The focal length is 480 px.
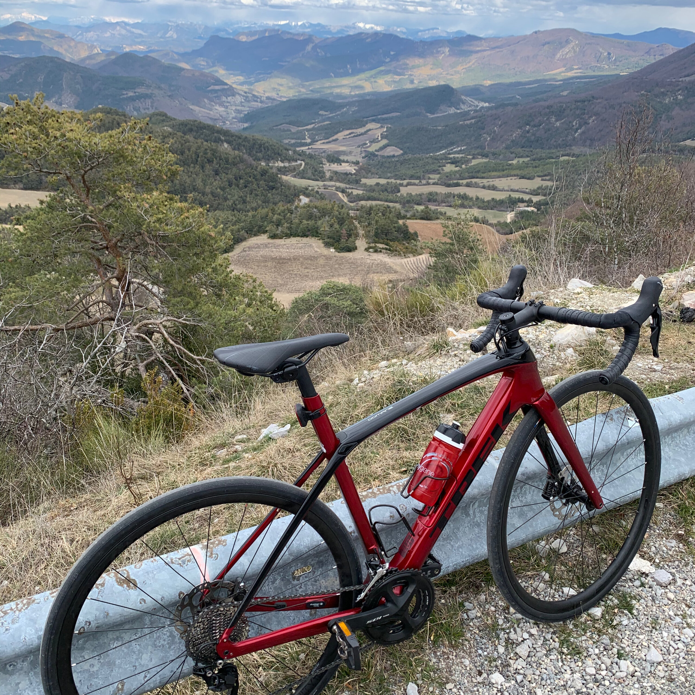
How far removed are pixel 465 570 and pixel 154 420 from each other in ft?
9.80

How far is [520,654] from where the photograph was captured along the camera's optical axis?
5.84 feet

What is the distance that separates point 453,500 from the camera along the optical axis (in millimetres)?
1635

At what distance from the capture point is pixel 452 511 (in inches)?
64.8

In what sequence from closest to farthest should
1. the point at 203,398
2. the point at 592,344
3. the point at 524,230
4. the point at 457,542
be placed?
the point at 457,542, the point at 592,344, the point at 203,398, the point at 524,230

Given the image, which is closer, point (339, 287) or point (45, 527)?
point (45, 527)

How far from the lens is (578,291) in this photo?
498 cm

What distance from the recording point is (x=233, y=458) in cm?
308

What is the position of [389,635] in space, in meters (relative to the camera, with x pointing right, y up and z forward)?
(0.15, -1.00, 1.67)

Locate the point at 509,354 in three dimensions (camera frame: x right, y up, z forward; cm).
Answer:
(54, -2, 160)

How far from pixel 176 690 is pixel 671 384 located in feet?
10.9

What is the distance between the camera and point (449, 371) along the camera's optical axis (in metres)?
3.82

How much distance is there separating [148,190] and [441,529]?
597 inches

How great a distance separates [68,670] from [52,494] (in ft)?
7.62

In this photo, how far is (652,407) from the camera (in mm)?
2248

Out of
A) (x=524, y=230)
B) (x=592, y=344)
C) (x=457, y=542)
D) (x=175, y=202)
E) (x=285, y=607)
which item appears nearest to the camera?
(x=285, y=607)

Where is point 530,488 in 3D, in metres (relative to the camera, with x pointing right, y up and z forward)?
(0.77, -0.60, 2.02)

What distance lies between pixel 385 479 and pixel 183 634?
1.28 metres

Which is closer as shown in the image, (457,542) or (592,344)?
(457,542)

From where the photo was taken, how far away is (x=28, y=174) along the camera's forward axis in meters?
11.8

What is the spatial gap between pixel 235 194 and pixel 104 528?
267 feet

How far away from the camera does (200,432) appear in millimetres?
4008

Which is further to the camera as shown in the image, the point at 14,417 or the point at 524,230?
the point at 524,230
